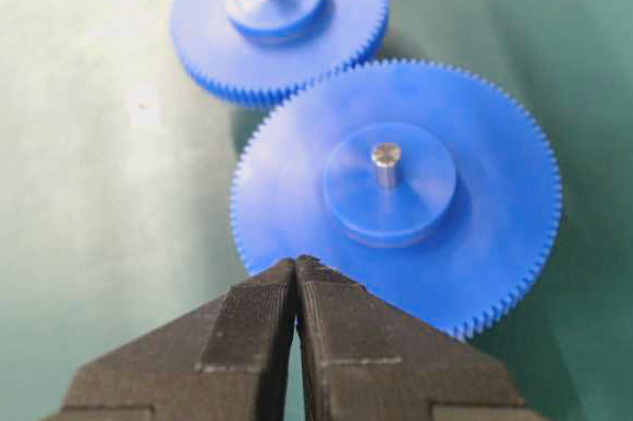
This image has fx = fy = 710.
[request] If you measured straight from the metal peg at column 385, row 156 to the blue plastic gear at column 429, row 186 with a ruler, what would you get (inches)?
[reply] Estimated: 1.0 inches.
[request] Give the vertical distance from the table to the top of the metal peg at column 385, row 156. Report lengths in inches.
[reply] Its top is 3.2 inches up.
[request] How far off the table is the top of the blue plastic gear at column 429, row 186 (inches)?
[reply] It reaches 3.0 inches.
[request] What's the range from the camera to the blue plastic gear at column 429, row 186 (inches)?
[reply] Close to 12.0 inches.
